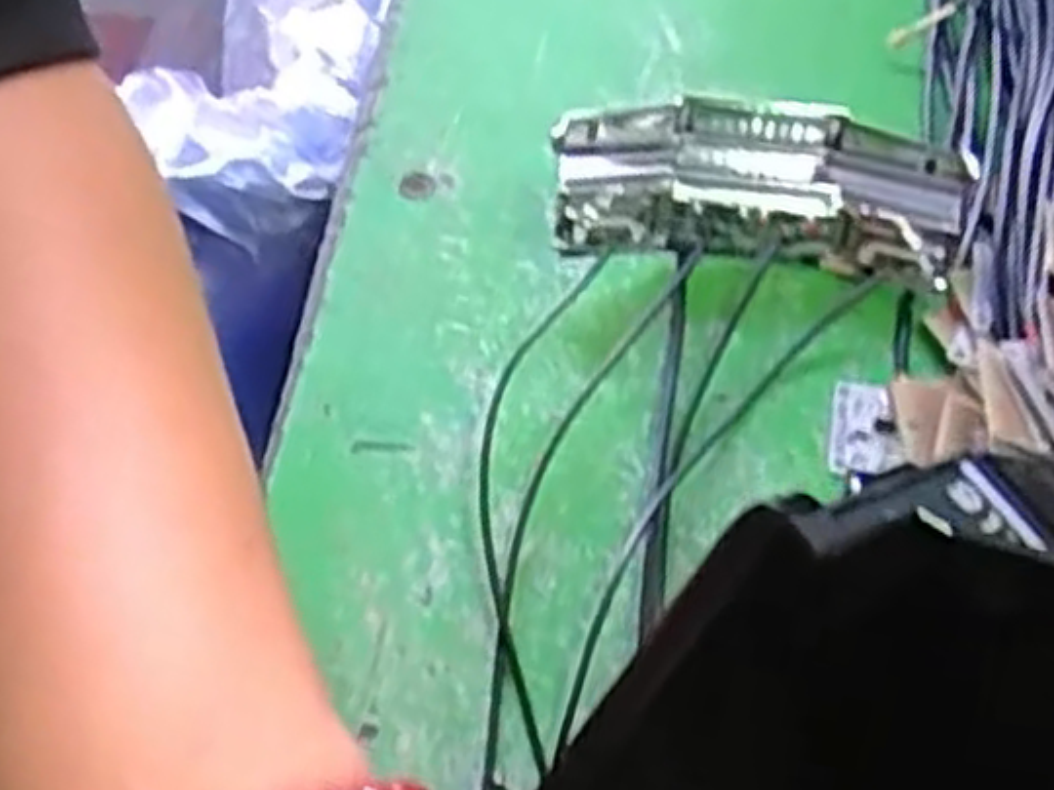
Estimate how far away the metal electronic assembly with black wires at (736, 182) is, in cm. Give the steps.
Edge pixels: (556, 168), (967, 207)
Real size ≈ 10.1 cm
Apparent size = sqrt((967 - 556)^2 + (207 - 168)^2) = 413 px
Focal length ≈ 1380 px
Distance = focal length * real size / apparent size = 1380 * 10.1 / 413 = 33.7 cm
